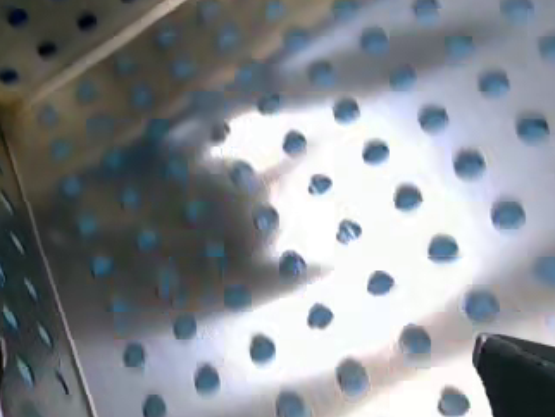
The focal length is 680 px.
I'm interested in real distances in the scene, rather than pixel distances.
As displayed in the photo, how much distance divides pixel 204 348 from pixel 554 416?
0.11 m

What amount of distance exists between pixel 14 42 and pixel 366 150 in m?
0.12

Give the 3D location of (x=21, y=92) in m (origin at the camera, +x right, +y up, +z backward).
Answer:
(-0.089, 0.041, -0.232)

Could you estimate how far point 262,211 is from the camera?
19.4cm

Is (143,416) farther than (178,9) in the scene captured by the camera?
No

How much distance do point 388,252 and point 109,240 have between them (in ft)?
0.27

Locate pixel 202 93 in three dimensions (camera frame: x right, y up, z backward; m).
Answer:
(-0.024, 0.036, -0.217)

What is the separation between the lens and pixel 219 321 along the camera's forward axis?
18.3cm

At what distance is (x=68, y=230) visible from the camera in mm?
208

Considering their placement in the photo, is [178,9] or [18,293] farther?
[178,9]

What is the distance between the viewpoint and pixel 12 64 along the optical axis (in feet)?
0.73

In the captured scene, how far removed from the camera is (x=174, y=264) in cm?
19.3

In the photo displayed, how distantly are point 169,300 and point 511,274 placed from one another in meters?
0.09

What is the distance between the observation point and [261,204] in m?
0.20

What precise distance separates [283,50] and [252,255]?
0.219 feet

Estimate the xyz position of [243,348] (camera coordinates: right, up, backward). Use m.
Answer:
(-0.009, -0.037, -0.178)

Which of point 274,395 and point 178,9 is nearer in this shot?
point 274,395

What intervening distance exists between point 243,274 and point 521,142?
3.06 inches

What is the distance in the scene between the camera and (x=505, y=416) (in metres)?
0.10

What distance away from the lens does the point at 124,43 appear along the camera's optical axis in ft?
0.76

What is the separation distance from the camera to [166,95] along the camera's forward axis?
220 millimetres
